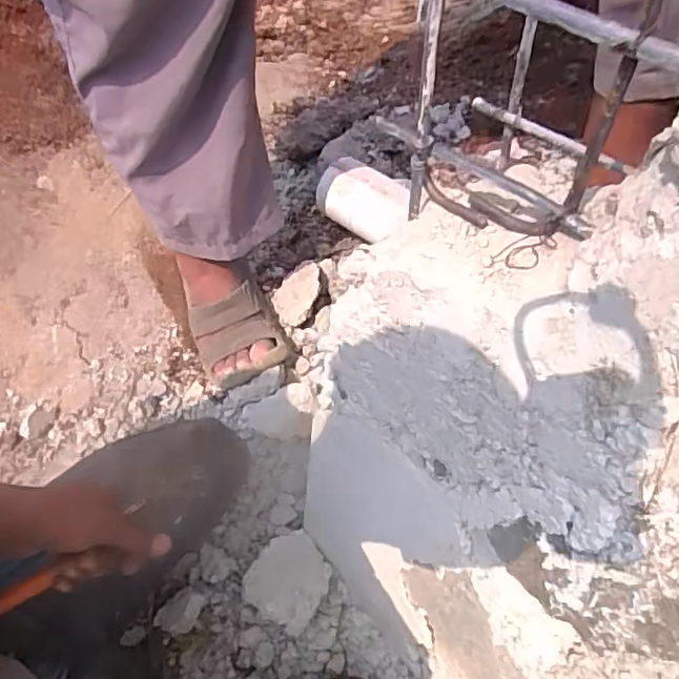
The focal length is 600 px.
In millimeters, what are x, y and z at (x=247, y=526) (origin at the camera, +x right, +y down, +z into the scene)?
(-120, 244, 783)

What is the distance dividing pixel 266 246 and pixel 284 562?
0.507 metres

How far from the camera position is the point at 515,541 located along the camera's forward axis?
402 millimetres

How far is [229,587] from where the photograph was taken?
0.744 metres

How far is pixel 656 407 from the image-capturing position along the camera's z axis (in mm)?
263

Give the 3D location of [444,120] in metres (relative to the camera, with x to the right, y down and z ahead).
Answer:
(0.171, -0.358, 0.976)

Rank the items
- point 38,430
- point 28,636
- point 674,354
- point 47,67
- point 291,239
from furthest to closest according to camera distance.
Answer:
point 47,67
point 291,239
point 38,430
point 28,636
point 674,354

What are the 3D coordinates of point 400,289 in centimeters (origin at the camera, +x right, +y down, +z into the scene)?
(3.7, -3.0, 36.1)

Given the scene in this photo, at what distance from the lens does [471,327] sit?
0.327 metres

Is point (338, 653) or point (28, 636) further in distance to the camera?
point (338, 653)

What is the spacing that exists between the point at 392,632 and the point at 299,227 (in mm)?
614

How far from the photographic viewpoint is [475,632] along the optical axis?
1.729 feet

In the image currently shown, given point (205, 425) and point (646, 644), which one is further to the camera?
point (205, 425)

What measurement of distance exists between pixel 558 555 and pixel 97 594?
0.428 meters

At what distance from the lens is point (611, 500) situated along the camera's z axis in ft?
1.046

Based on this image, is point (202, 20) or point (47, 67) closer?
point (202, 20)

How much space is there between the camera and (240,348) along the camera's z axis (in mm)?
857

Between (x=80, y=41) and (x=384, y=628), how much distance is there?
0.709 meters

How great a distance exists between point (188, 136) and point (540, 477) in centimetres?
51.0

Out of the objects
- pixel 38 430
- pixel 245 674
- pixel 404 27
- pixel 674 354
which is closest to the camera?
pixel 674 354

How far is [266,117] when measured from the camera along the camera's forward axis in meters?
1.124

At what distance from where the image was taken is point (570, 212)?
292mm

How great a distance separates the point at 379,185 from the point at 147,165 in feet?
1.023
